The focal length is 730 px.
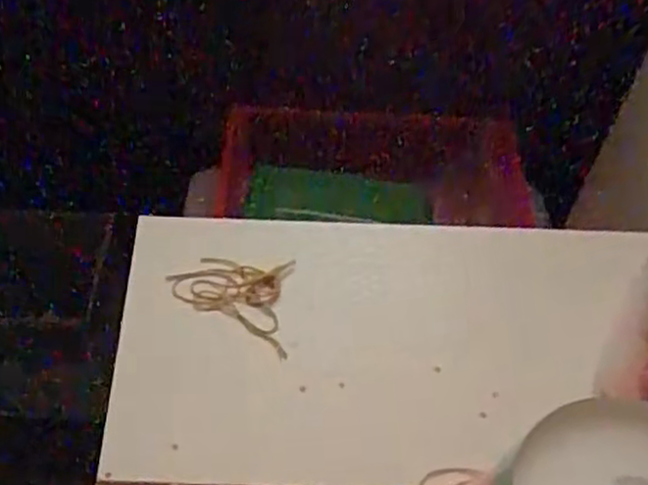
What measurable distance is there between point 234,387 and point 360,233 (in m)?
0.22

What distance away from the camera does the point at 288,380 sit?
61.0cm

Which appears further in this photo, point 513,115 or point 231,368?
point 513,115

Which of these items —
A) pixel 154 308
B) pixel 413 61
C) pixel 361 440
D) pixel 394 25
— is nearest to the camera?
pixel 361 440

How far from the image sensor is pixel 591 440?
1.290 feet

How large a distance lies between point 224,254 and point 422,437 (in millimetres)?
249

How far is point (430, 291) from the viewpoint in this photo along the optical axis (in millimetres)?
705

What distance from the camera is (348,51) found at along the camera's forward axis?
3.733 feet

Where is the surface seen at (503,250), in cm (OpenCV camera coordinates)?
(17.3, 1.0, 74.4)

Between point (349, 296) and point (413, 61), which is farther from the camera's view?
point (413, 61)

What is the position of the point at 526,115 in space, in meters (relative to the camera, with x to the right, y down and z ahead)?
(0.331, -0.208, 1.278)

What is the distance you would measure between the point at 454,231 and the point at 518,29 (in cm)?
52.6

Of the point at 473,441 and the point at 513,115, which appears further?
the point at 513,115

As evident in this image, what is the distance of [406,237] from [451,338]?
12.3 centimetres

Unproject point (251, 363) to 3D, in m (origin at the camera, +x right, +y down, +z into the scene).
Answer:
(-0.063, 0.104, 0.614)

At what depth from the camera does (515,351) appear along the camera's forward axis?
2.153ft

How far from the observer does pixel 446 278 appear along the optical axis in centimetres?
71.5

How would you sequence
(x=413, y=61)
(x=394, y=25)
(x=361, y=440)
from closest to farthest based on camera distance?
(x=361, y=440) → (x=394, y=25) → (x=413, y=61)

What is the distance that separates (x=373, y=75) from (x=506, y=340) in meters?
0.66

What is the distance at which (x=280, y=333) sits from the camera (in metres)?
0.64

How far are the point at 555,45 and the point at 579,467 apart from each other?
0.93 m

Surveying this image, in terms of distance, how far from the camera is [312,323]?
657mm

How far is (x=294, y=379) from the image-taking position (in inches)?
24.05
